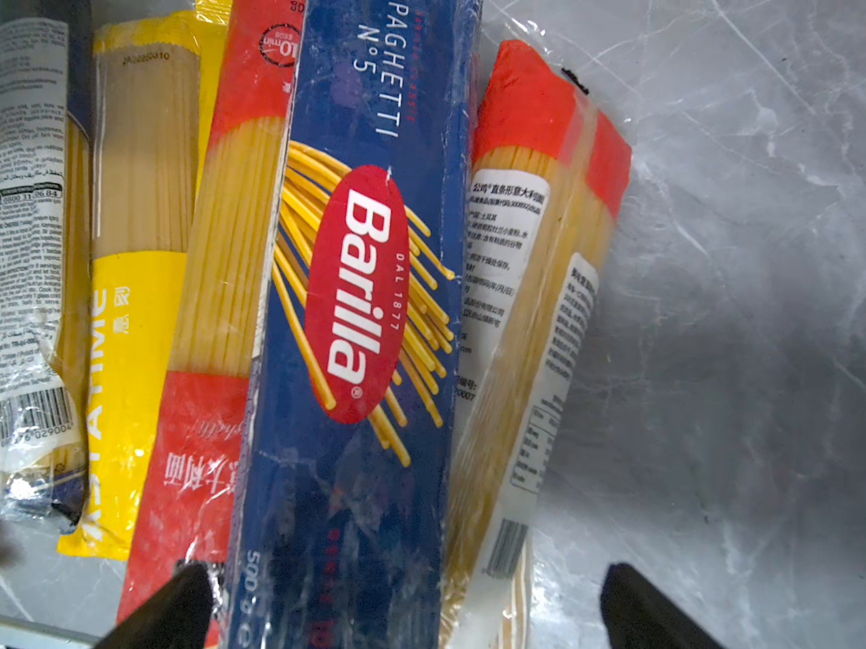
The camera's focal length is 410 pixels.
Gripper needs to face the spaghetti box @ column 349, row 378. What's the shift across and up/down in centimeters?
Aiming the tool tip at the spaghetti box @ column 349, row 378 without moving forward requires 1.5 cm to the left and 2.4 cm up.
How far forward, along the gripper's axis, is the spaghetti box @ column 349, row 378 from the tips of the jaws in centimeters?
The forward offset of the spaghetti box @ column 349, row 378 from the gripper's fingertips along the tool axis is 4.7 cm.
